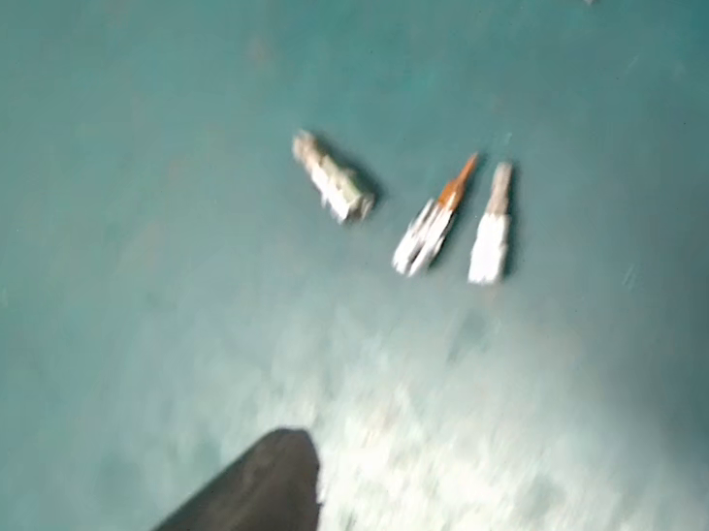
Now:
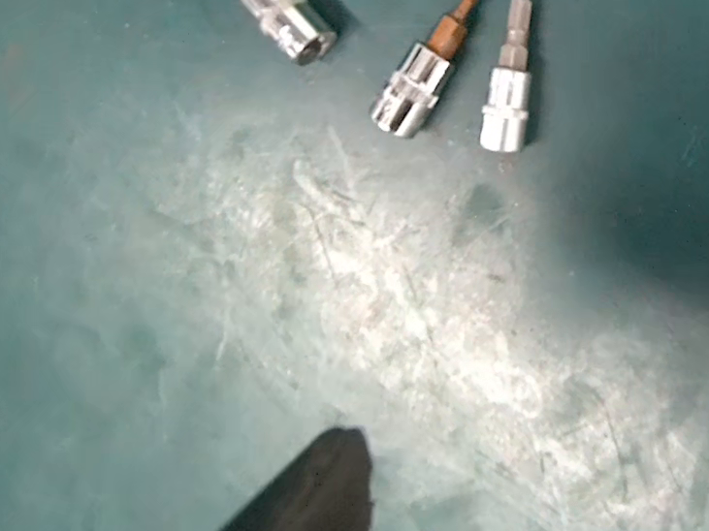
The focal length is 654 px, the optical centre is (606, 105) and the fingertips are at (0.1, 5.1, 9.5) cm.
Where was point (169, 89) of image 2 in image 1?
[254, 250]
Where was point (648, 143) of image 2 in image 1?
[597, 272]
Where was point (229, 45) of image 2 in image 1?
[300, 215]
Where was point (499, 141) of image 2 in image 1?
[483, 274]
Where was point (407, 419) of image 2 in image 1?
[405, 518]
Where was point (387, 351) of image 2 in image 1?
[393, 455]
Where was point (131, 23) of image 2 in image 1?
[236, 204]
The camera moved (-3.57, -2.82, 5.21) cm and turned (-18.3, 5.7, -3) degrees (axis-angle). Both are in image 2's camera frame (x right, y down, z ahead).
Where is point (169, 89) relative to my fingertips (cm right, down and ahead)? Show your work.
Match in image 1: (254, 250)
Lens distortion: small, but non-square pixels can throw off triangulation
Depth ≈ 16.5 cm
Right of the camera = (x − centre x) × depth ÷ focal length = (169 − 606) × 16.5 ÷ 654 = -11.0 cm
Down from the camera = (y − centre y) × depth ÷ focal length = (89 − 105) × 16.5 ÷ 654 = -0.4 cm
Offset = (right, down, depth) − fingertips = (-11.0, -0.4, 16.5) − (0.1, 5.1, 9.5) = (-11.1, -5.5, 7.0) cm
If I closed now, would that point be between the fingertips? no
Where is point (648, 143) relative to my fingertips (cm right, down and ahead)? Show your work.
Match in image 1: (597, 272)
Lens distortion: small
Without the rotation = (597, 272) rotated by (18.3, -5.7, 3) degrees = (529, 57)
Parallax in x = 529 − 648 = -119 px
Pixels from centre = 529 − 606 = -77 px
Depth = (focal length × move right − pixels from centre × move ahead) ÷ parallax = (654 × (-3.57) − (-77) × 5.21) ÷ (-119) = (-2334.78 − (-401.17)) ÷ (-119) = -1933.61 ÷ (-119) = 16.2 cm
Right of the camera = (x − centre x) × depth ÷ focal length = (648 − 606) × 16.2 ÷ 654 = 1.0 cm
Down from the camera = (y − centre y) × depth ÷ focal length = (143 − 105) × 16.2 ÷ 654 = 0.9 cm
Offset = (right, down, depth) − fingertips = (1.0, 0.9, 16.2) − (0.1, 5.1, 9.5) = (0.9, -4.2, 6.7) cm
If I closed now, would that point be between the fingertips? no
